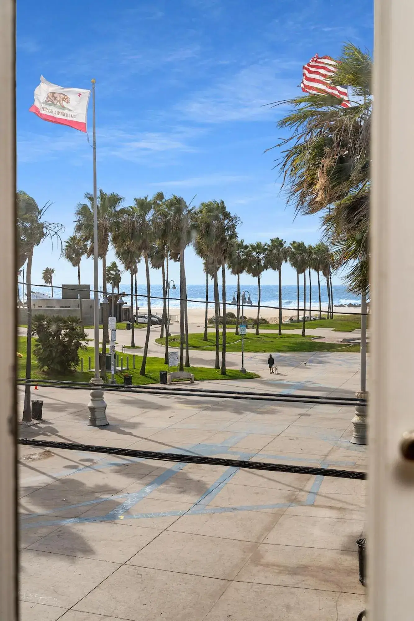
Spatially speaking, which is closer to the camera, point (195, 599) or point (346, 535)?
point (195, 599)

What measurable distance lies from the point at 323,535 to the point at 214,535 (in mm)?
1905

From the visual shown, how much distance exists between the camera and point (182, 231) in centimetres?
3284

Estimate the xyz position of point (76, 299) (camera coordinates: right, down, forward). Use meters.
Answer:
(-12.74, -1.07, 53.47)

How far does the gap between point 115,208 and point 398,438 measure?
107 feet

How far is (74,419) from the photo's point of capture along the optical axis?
19.5 meters

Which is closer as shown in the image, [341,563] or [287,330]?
[341,563]

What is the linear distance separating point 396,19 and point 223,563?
8.88 meters

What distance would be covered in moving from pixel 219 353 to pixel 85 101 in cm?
2482

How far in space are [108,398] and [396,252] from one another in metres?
24.5

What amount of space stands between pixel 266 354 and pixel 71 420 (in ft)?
88.7

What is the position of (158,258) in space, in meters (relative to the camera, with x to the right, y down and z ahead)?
(-4.32, -4.65, 49.28)

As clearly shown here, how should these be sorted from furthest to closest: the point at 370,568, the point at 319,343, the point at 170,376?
the point at 319,343, the point at 170,376, the point at 370,568

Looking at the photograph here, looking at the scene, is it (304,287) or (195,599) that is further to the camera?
(304,287)

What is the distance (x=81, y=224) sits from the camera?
111 feet

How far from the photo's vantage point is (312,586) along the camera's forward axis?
25.3 ft

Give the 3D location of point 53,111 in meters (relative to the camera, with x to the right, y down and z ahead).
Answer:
(-6.10, -7.91, 21.81)

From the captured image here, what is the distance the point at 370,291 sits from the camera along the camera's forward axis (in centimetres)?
77

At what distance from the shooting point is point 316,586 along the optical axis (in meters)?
7.71

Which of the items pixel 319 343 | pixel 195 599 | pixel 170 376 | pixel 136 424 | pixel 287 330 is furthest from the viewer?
pixel 287 330

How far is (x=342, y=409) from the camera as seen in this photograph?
867 inches

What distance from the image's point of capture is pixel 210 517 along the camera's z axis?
10.4m

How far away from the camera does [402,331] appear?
72cm
